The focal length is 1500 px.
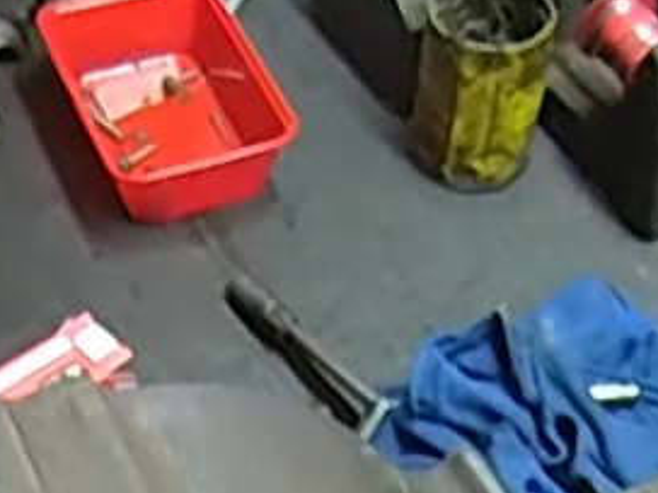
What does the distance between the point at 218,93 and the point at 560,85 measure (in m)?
0.221

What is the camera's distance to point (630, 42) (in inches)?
33.98

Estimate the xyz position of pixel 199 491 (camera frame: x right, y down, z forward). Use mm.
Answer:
(-39, 74, 450)

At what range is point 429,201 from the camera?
93.0 cm

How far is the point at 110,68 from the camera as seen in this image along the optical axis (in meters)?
0.991

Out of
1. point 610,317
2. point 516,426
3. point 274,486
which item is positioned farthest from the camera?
point 610,317

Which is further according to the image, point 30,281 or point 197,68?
point 197,68

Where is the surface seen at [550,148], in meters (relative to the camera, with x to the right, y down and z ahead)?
(0.141, -0.062, 0.965)

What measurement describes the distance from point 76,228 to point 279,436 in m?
0.443

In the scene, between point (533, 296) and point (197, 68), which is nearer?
point (533, 296)

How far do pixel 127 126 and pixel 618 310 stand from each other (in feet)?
1.150

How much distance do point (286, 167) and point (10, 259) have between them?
17.6 centimetres

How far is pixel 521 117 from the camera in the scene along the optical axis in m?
0.919

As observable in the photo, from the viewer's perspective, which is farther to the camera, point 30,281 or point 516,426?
point 30,281

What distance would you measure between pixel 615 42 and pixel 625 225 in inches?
4.95

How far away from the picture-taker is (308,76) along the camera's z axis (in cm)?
100.6

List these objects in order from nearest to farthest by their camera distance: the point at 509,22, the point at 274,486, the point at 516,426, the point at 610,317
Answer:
the point at 274,486
the point at 516,426
the point at 610,317
the point at 509,22

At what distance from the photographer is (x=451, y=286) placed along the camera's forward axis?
34.79 inches

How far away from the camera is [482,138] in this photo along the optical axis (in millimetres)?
909

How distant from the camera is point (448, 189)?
94.3 cm

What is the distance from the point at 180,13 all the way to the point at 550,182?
0.267 metres

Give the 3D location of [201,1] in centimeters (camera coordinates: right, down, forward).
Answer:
(-8.4, -16.3, 99.5)

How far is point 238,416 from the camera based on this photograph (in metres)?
0.492
